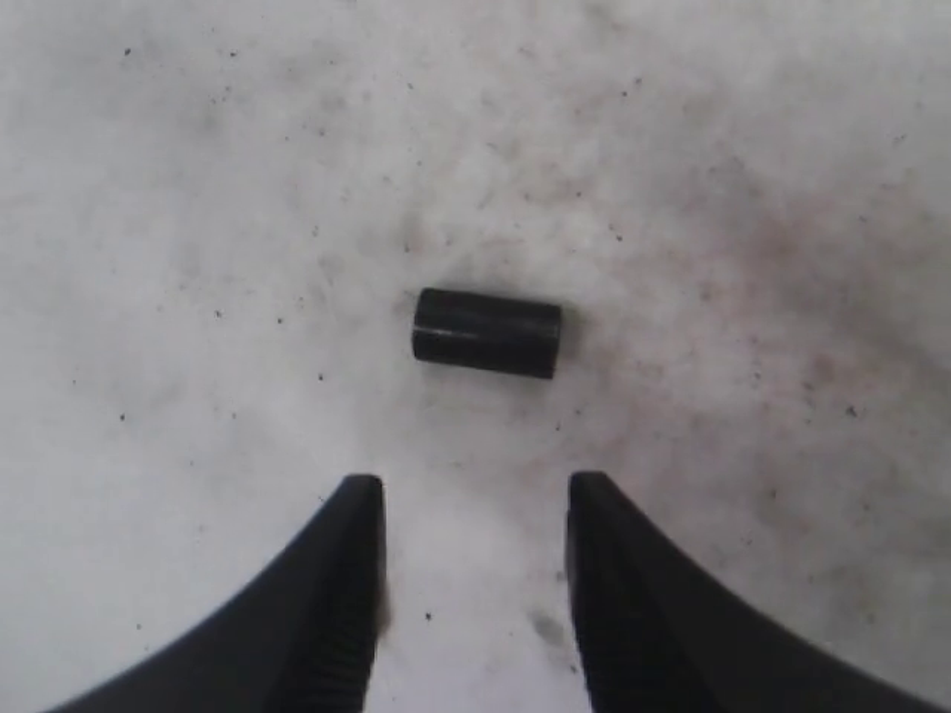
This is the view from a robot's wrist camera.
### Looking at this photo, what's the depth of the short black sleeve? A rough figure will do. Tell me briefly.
0.16 metres.

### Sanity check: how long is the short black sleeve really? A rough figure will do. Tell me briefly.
0.03 metres.

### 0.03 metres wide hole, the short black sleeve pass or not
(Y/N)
Y

